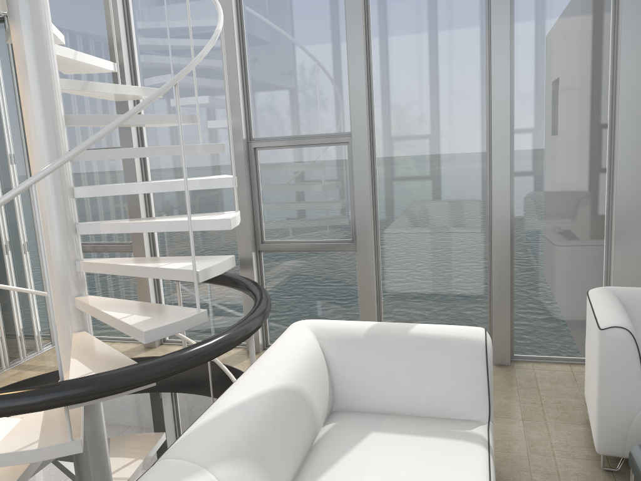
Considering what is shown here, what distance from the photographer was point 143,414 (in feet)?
16.1

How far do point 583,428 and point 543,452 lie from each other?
0.35 meters

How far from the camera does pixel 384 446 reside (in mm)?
2150

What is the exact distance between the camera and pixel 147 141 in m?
4.34

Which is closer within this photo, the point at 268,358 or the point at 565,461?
the point at 268,358

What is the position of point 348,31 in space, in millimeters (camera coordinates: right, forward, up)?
(184, 3671, 1385)

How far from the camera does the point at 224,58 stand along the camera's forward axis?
306 centimetres

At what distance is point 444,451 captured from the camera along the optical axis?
2.10m

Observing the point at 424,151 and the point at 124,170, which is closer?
the point at 424,151

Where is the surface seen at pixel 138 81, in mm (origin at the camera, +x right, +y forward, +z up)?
(-1406, 4276, 1222)

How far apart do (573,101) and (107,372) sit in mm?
3091

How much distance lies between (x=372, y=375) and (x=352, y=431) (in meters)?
0.28

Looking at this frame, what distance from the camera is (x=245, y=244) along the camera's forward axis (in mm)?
4150

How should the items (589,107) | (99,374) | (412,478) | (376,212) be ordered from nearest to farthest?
1. (412,478)
2. (99,374)
3. (589,107)
4. (376,212)

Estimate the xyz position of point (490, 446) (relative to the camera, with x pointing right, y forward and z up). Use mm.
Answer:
(666, 2175, -808)

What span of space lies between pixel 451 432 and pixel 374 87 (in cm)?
241

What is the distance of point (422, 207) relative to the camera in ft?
12.7

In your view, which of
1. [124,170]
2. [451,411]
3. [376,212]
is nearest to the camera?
[451,411]

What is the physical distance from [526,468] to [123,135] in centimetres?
352

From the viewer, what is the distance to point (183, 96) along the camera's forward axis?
4196 millimetres

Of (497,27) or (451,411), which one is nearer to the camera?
(451,411)

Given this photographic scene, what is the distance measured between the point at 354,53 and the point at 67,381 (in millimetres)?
2644

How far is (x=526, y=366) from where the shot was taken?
375cm
